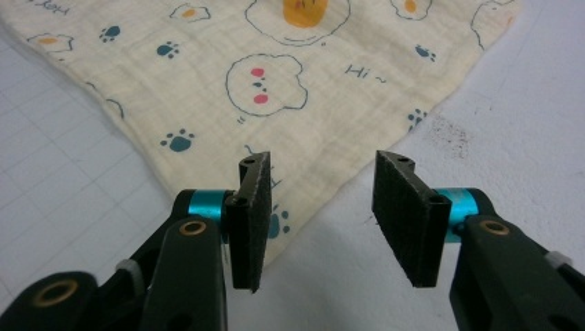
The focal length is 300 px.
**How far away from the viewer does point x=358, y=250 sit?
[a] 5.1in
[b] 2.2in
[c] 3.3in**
a

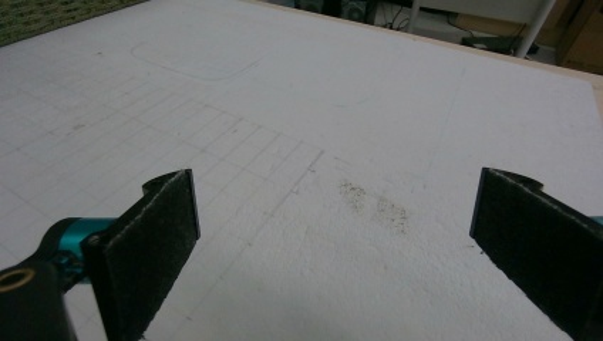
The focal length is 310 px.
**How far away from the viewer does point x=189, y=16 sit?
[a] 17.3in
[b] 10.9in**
a

